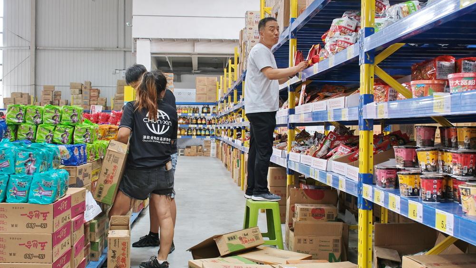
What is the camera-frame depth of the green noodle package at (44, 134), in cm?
343.9
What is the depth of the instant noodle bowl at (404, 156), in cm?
222.1
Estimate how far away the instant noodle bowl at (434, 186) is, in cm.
189.8
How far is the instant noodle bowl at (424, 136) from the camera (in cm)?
209.6
